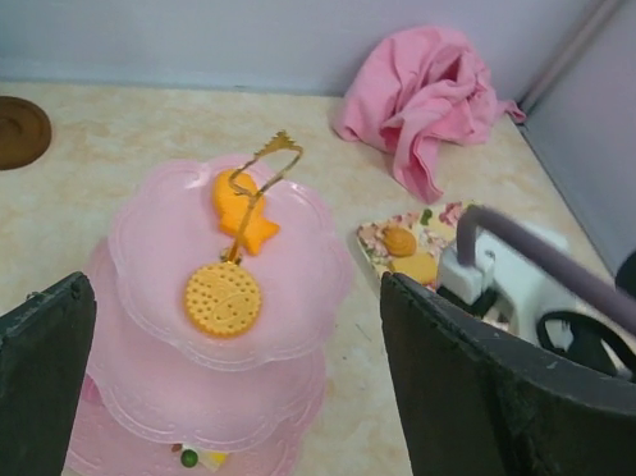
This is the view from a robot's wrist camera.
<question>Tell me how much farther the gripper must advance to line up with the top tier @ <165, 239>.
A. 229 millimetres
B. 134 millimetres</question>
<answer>B</answer>
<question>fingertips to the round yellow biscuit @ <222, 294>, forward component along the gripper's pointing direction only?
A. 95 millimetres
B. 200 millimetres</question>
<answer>A</answer>
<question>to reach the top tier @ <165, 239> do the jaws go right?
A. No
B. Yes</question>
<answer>A</answer>
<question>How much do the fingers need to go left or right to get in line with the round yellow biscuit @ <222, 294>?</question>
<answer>Left by 9 millimetres</answer>
